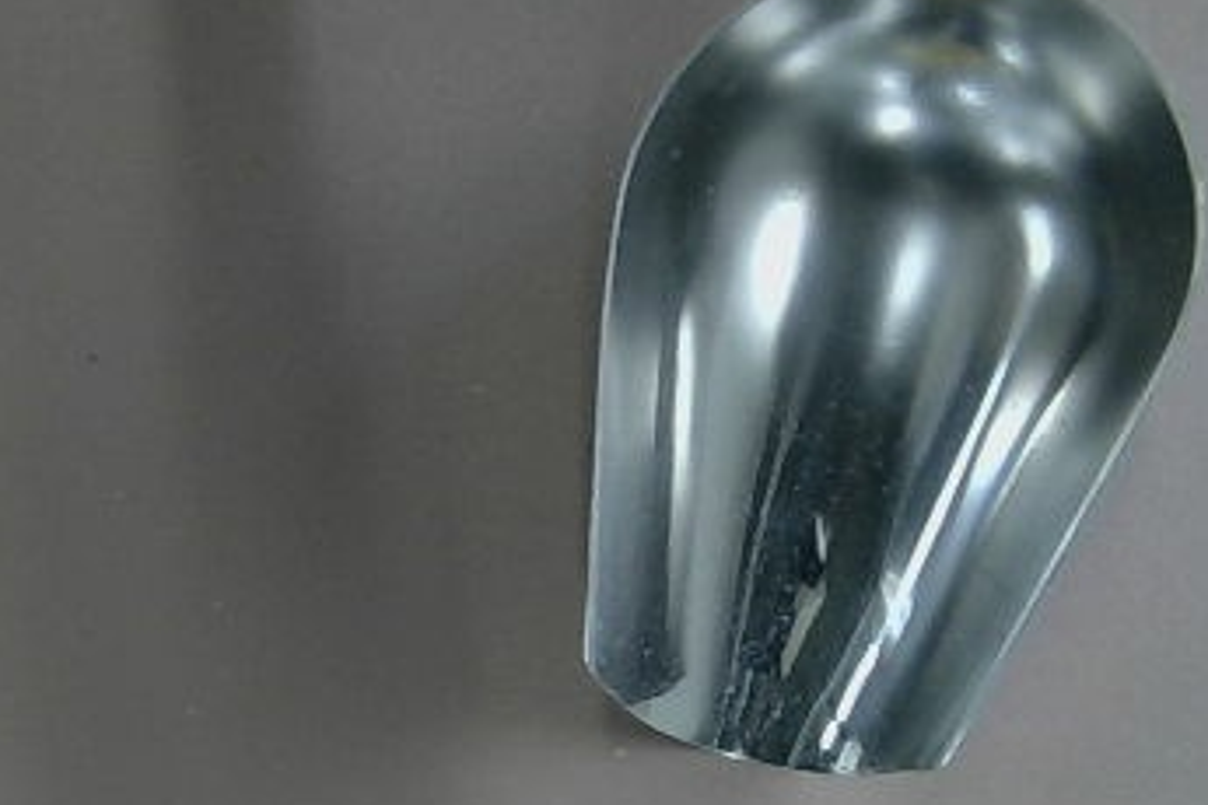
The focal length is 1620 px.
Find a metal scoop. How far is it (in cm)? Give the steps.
Pixel: (905, 246)
Edges: (618, 236), (1177, 312)
Size in the image = √((1177 − 618)² + (312 − 236)²) = 564 px
Physical size ≈ 9.5 cm
Depth = focal length × physical size / size in the image = 1620 × 9.5 / 564 = 27.3 cm
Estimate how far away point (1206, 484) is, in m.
0.312
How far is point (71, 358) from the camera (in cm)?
32.7
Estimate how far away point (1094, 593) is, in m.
0.315
